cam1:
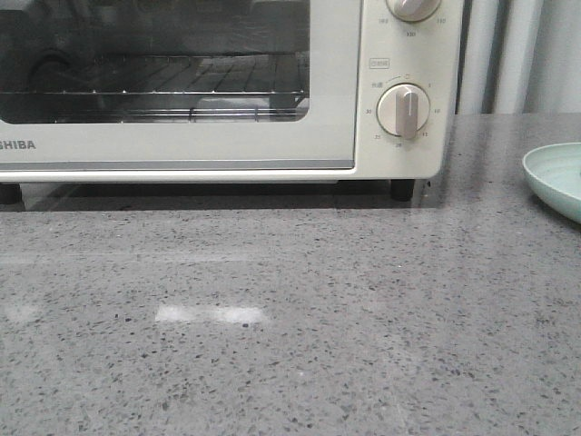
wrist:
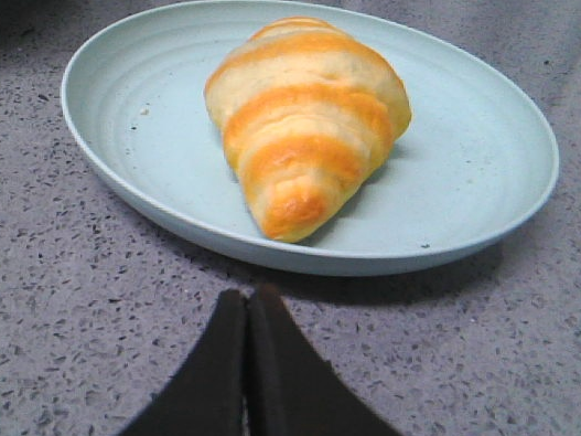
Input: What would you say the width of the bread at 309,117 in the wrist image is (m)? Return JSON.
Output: {"answer_m": 0.074}
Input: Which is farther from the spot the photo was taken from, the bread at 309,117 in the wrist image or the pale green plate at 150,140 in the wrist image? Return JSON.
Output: {"answer": "pale green plate"}
